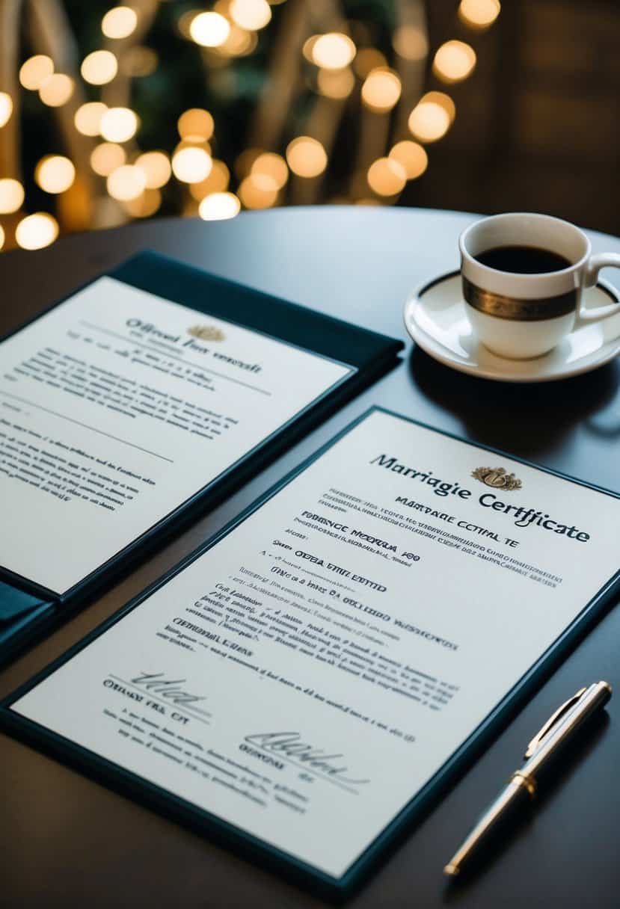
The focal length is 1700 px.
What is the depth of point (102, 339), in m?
1.035
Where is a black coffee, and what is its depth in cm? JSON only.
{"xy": [523, 259], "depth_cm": 99.8}
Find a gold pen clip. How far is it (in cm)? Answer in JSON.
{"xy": [553, 722], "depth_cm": 77.4}
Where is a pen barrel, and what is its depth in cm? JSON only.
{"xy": [491, 824], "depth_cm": 73.0}
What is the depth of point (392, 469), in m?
0.922
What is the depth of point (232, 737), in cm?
76.4
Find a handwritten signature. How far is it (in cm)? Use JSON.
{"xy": [304, 754], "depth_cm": 75.6}
